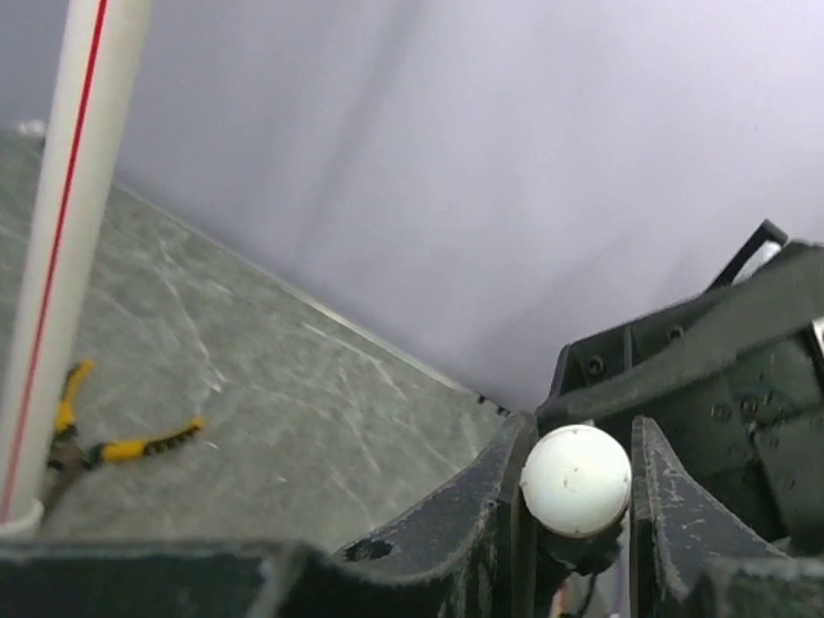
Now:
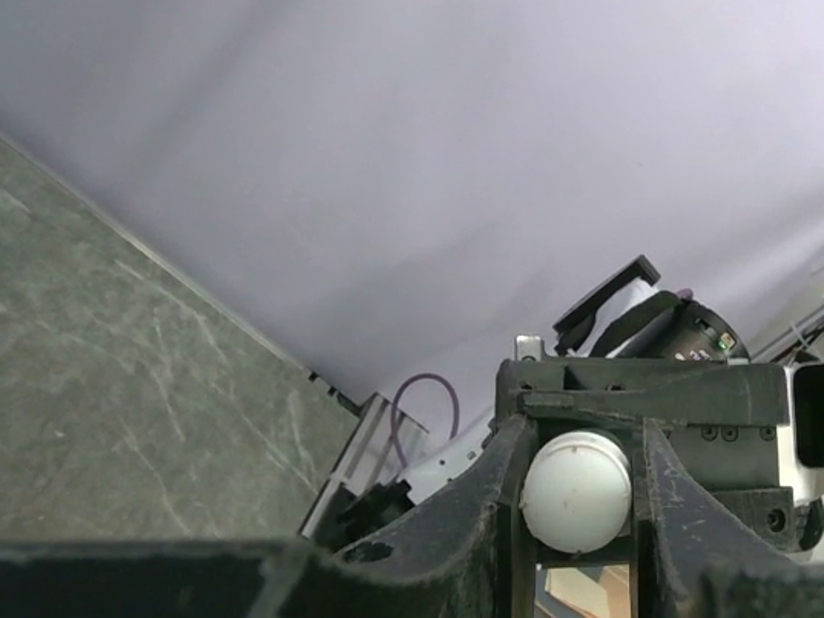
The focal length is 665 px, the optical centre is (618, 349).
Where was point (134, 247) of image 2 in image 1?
[314, 309]
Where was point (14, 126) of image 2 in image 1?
[212, 226]
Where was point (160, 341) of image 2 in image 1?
[347, 387]
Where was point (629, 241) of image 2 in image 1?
[758, 210]
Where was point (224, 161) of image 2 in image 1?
[373, 217]
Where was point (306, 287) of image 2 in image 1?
[461, 317]
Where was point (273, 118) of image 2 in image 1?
[406, 168]
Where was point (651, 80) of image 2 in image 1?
[751, 38]
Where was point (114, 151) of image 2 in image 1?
[285, 228]
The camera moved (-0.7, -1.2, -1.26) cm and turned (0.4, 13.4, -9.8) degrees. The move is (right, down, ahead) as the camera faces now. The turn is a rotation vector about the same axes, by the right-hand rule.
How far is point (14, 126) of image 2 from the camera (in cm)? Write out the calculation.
In image 1: (212, 226)
Lens distortion: too large to triangulate
Depth by eye ≈ 72.9 cm
